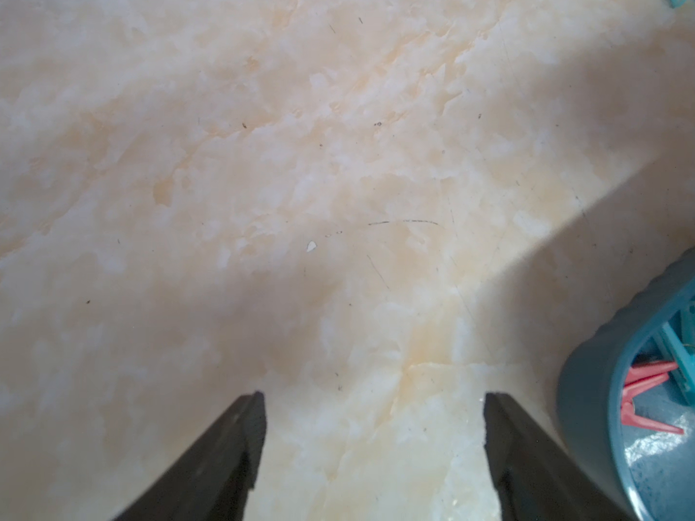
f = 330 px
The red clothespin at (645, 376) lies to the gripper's right.
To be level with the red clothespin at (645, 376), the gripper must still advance 6.7 centimeters.
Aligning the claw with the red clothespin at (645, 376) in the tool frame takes 15.6 centimeters right and 6.8 centimeters down.
